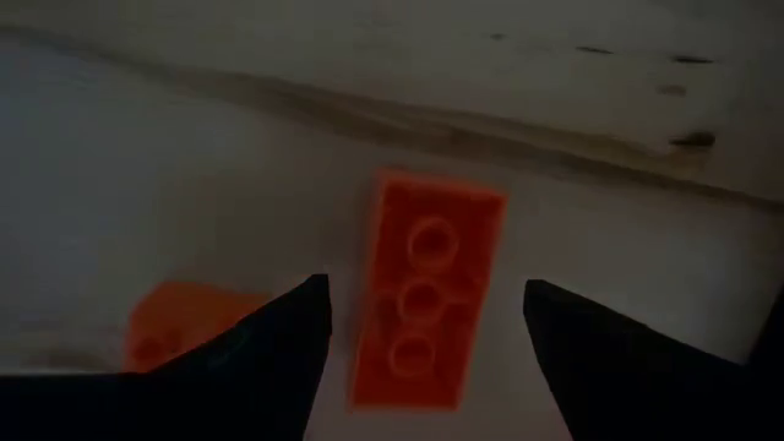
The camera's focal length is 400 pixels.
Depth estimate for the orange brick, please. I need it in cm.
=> 10 cm.
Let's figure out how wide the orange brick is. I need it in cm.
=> 3 cm.
